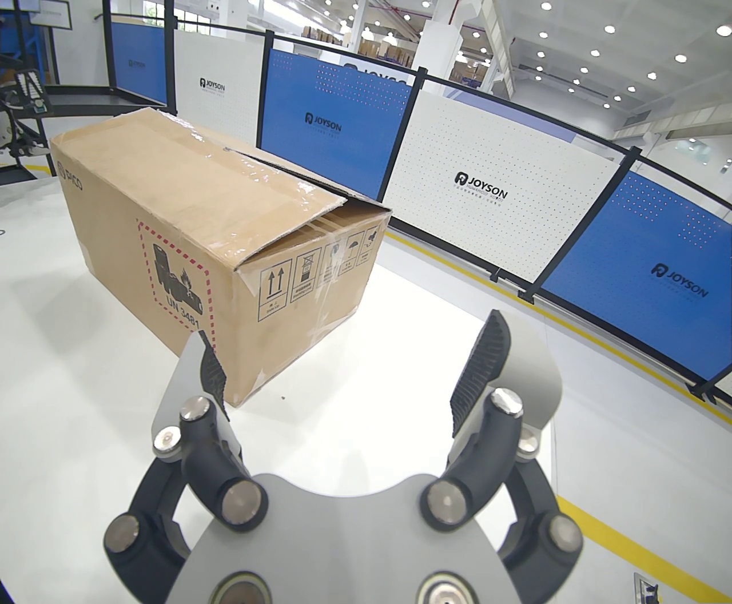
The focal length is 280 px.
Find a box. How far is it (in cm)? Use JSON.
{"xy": [188, 228], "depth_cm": 19.0}
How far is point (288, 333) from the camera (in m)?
0.284
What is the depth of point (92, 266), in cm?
33.9
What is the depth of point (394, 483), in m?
0.262
